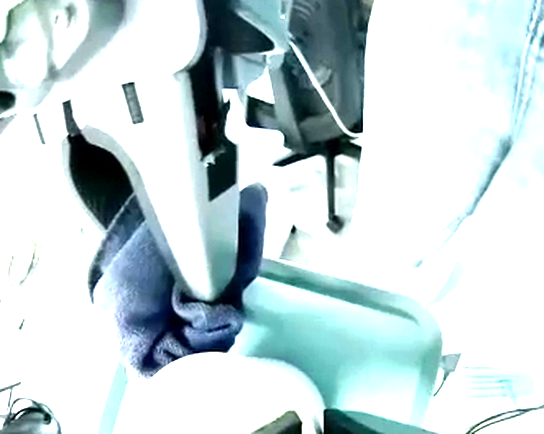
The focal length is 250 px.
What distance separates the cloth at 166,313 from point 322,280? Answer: 12.1 cm
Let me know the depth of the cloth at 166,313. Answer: 9.6 cm
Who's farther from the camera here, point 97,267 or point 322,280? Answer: point 322,280
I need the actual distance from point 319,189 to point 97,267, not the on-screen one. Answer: 106.2 cm
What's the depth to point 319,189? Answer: 111.2 cm
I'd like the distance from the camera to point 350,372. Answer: 14.1 cm
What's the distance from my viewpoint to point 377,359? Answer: 14.2 cm
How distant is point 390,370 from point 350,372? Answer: 2.9 cm
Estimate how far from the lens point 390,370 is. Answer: 13.5 cm
